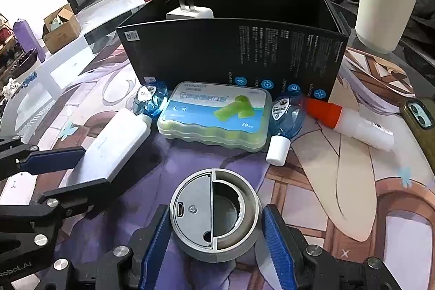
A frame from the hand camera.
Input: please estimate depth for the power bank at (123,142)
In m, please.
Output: 0.145 m
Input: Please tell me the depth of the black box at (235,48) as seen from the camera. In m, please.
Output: 0.136 m
